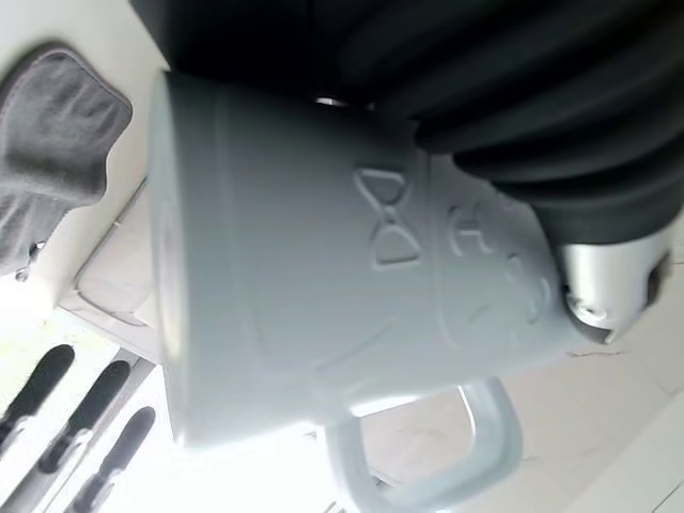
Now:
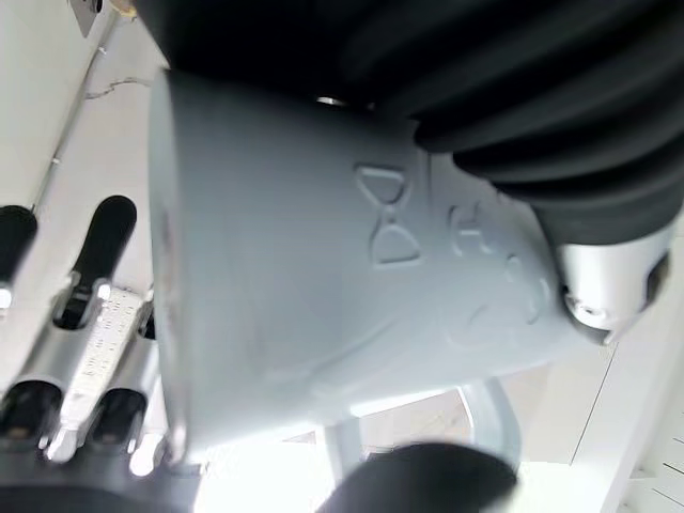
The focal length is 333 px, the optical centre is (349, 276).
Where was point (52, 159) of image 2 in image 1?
hidden
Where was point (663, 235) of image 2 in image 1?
on the gripper
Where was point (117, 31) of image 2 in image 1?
hidden
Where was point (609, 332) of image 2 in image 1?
on the gripper
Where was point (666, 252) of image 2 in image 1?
on the gripper
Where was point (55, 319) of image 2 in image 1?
moved
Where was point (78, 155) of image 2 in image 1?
hidden
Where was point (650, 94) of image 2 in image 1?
on the gripper
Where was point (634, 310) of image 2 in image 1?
on the gripper
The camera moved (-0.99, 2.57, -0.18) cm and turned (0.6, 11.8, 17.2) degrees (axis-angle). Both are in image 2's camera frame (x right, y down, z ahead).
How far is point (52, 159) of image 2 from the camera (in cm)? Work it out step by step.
Same point in image 1: hidden, so can't triangulate
Depth: about 54.6 cm
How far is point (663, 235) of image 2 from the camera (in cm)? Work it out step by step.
Same point in image 1: it moves with the camera, so can't triangulate
Depth: about 6.5 cm
